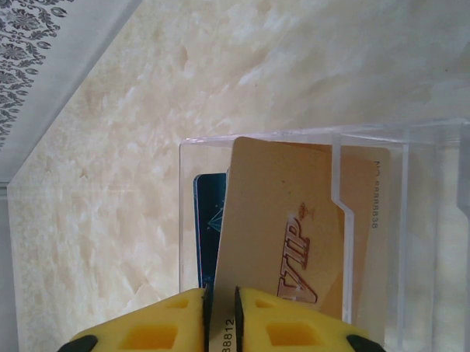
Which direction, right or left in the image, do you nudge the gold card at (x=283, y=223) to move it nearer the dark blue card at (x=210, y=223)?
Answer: left
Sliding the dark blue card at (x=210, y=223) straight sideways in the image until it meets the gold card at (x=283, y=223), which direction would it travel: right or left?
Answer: right
